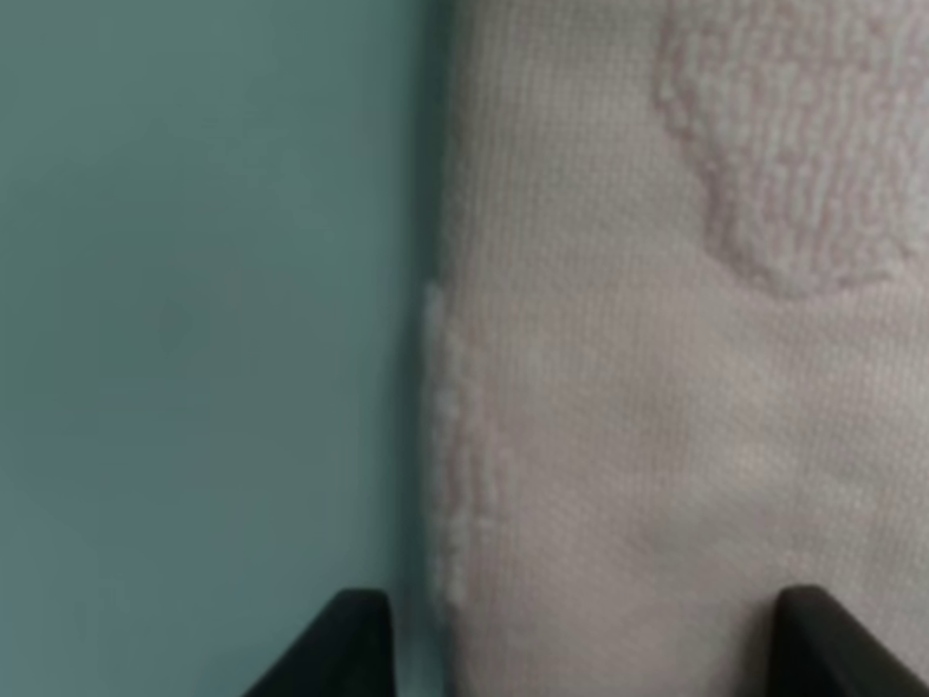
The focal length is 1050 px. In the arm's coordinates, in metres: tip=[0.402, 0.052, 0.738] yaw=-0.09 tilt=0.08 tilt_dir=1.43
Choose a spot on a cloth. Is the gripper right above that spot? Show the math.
Cloth: at (763, 302)
Where the gripper would land: (568, 618)
Error right in the image ~ 0.020 m
Error up in the image ~ 0.037 m
Image right, in the arm's axes = (cos(yaw), sin(yaw)) = (cos(-0.09), sin(-0.09)) = (0.996, -0.090)
Image up, in the arm's axes = (-sin(yaw), cos(yaw)) = (0.090, 0.996)
Move = error right * image right + error up * image up = 0.020 * (0.996, -0.090) + 0.037 * (0.090, 0.996) = (0.023, 0.035) m
New position = tip + move = (0.402, 0.052) + (0.023, 0.035) = (0.425, 0.087) m
Length of the move = sqrt(0.023**2 + 0.035**2) = 0.042 m
Lined up (within 0.02 m)? 0.042 >= 0.02, so no
